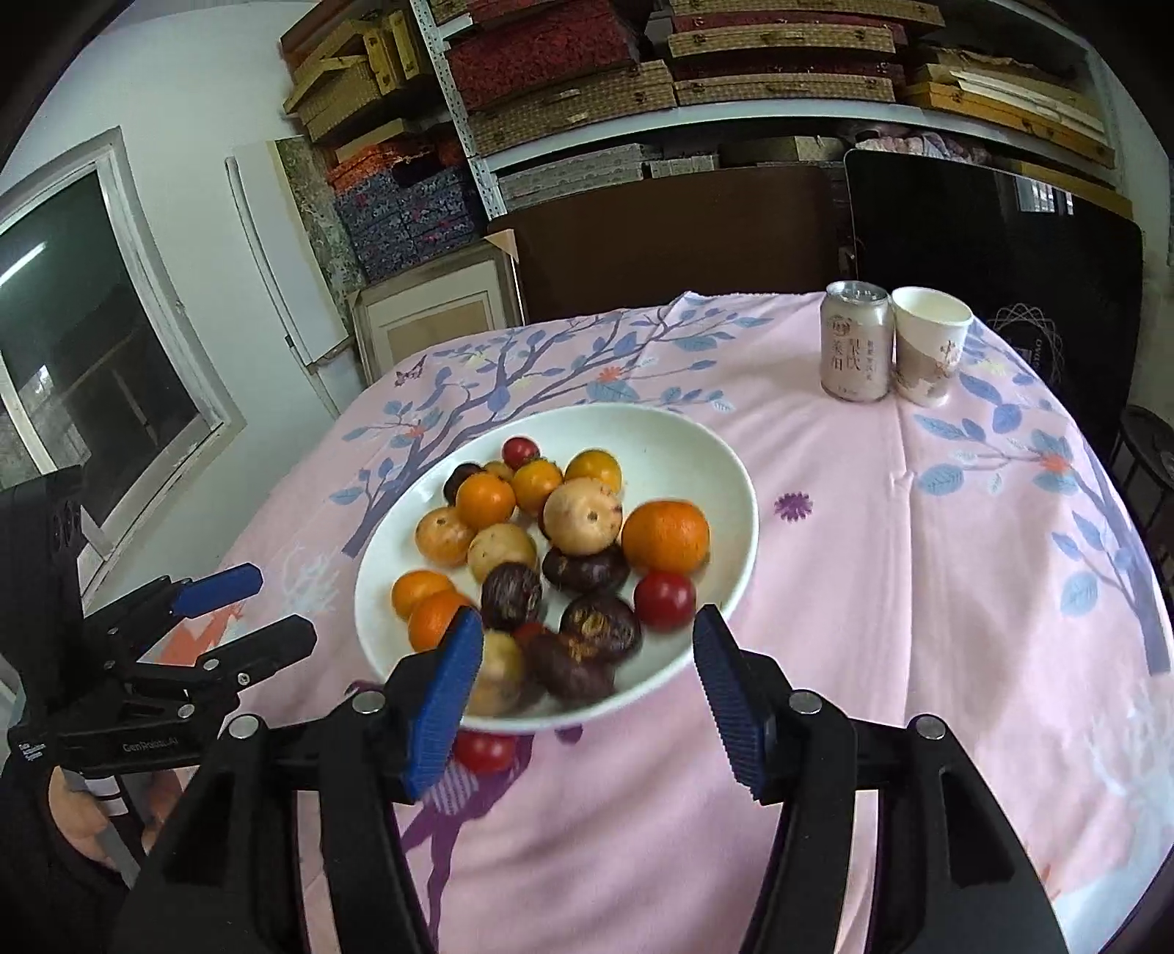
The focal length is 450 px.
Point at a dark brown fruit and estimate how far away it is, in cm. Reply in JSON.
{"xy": [596, 617], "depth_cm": 21.4}
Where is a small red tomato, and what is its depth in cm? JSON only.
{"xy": [666, 597], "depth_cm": 21.1}
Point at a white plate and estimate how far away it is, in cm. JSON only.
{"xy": [666, 455], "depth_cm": 31.3}
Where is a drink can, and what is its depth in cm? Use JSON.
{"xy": [858, 310], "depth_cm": 27.9}
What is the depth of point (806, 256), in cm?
87.0
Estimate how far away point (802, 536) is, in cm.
25.0
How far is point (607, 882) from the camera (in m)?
0.143
